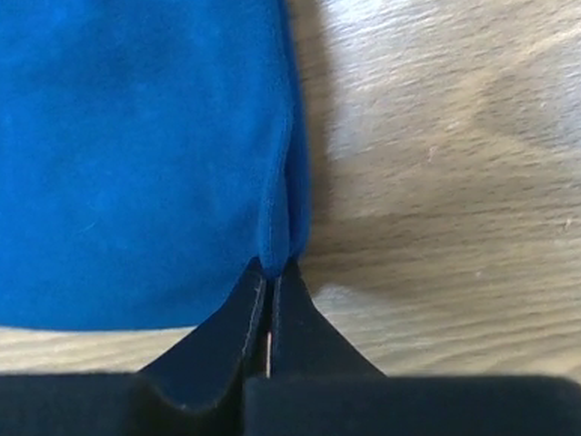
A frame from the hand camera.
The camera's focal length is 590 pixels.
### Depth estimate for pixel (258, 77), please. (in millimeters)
130 millimeters

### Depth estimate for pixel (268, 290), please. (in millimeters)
126 millimeters

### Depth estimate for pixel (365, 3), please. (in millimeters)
122 millimeters

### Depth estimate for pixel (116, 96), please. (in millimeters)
144 millimeters

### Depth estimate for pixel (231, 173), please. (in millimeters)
142 millimeters

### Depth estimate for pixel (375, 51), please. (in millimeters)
125 millimeters

